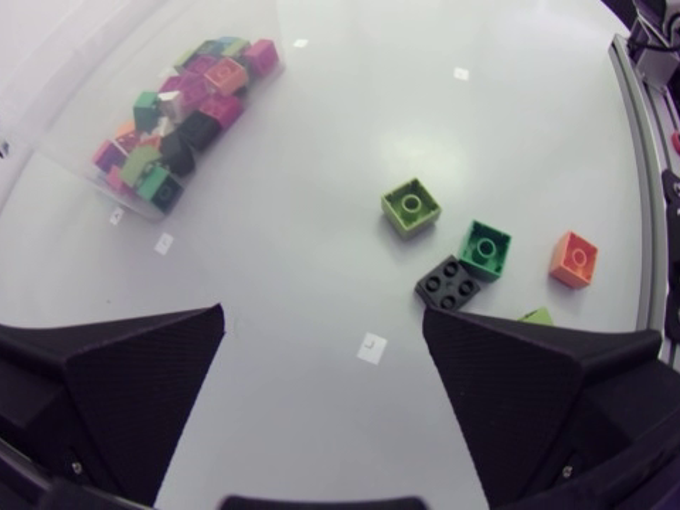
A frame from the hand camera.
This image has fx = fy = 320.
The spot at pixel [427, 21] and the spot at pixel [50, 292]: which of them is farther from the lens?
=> The spot at pixel [427, 21].
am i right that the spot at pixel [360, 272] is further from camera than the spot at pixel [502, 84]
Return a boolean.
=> False
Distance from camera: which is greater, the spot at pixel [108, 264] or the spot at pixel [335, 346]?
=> The spot at pixel [108, 264].
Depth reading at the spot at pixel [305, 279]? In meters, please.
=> 0.233 m.
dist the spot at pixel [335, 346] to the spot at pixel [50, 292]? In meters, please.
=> 0.336 m.
